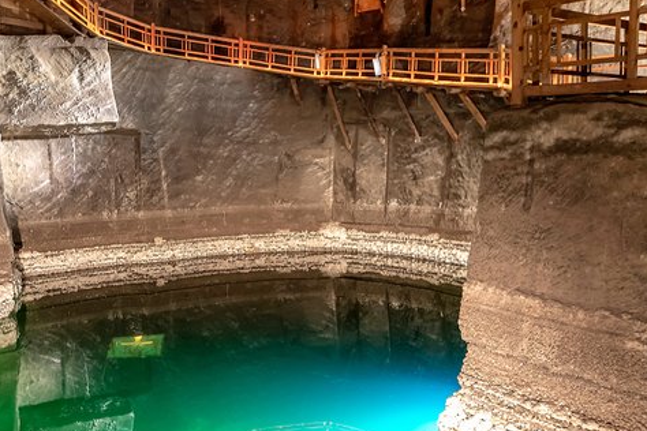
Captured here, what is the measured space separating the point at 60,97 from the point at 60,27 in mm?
1553

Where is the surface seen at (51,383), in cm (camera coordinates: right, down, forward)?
(-431, 268, 877)

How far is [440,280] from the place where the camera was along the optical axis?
14.7m

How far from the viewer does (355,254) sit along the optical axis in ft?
53.9

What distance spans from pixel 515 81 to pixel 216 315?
7.87m

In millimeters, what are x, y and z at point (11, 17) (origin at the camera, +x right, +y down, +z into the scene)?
(-6842, -4369, 12179)

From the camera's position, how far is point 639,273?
5396mm

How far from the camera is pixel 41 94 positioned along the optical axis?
484 inches

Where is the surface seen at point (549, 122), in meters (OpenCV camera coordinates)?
(2.17, -0.90, 6.00)

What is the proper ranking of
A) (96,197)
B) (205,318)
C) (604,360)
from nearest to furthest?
(604,360) < (205,318) < (96,197)

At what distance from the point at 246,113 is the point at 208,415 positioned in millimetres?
9741

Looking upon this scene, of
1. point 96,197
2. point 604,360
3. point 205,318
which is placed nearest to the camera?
point 604,360

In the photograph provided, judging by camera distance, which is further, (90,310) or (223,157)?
(223,157)

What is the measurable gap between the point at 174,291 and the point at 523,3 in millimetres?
9782

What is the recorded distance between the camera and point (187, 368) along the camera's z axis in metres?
9.44

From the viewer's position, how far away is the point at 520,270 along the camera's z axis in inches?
241

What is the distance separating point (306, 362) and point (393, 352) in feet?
5.45

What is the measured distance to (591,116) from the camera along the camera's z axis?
18.8ft

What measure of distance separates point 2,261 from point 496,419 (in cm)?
894

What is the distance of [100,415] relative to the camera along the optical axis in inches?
312

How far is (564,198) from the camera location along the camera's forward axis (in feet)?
19.2

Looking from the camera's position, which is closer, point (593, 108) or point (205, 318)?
point (593, 108)

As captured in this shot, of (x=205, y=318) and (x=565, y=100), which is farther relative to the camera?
(x=205, y=318)
